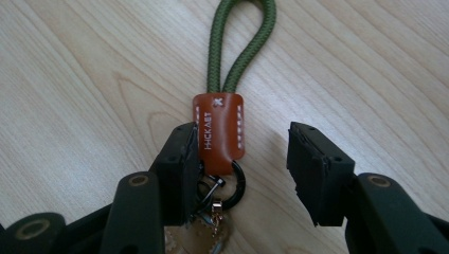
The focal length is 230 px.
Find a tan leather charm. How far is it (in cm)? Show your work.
Pixel: (217, 107)
Endpoints: (217, 93), (219, 173)
Size in the image = √((219 - 217)² + (173 - 93)²) = 80 px
Physical size ≈ 3.9 cm
Depth = focal length · physical size / size in the image = 230 · 3.9 / 80 = 11.2 cm
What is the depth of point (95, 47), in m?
0.132
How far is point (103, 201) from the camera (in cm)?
12.3
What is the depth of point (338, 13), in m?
0.127
